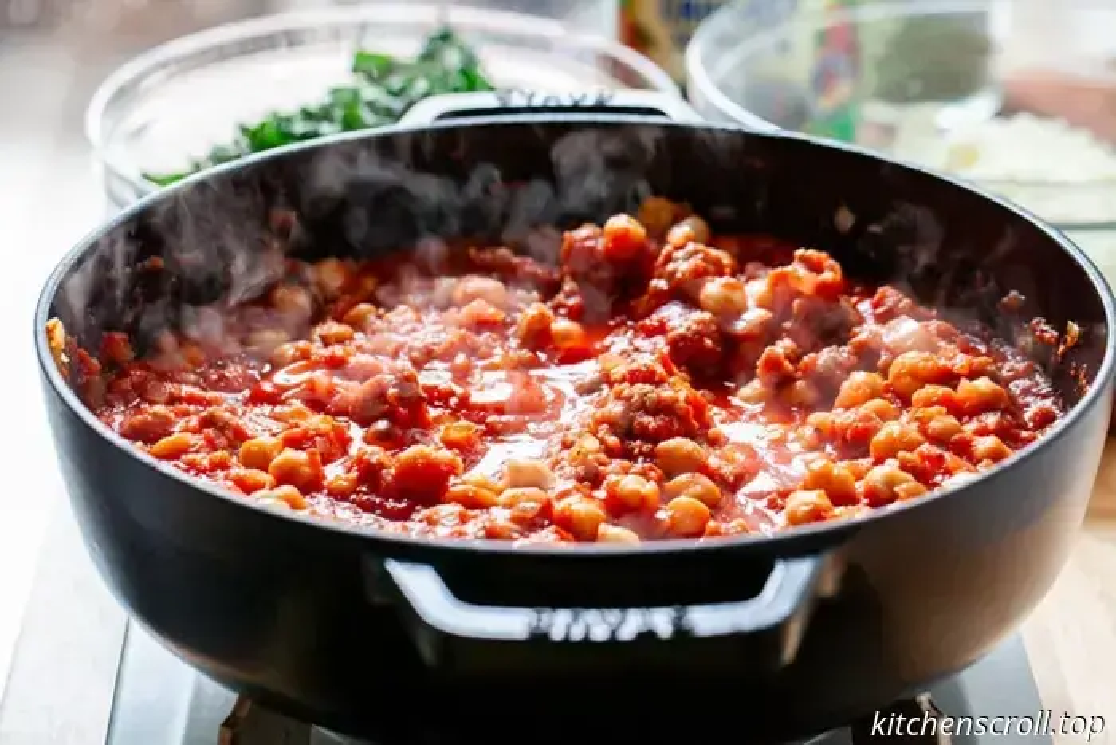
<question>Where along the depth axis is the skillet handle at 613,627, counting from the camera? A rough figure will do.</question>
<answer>53 centimeters.</answer>
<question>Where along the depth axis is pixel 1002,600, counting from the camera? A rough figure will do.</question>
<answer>58 centimeters.</answer>
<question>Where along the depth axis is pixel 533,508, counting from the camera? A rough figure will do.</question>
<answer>63 centimeters.</answer>
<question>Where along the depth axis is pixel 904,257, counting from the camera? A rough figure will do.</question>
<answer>76 centimeters.</answer>
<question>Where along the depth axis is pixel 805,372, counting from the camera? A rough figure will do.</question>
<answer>72 centimeters.</answer>
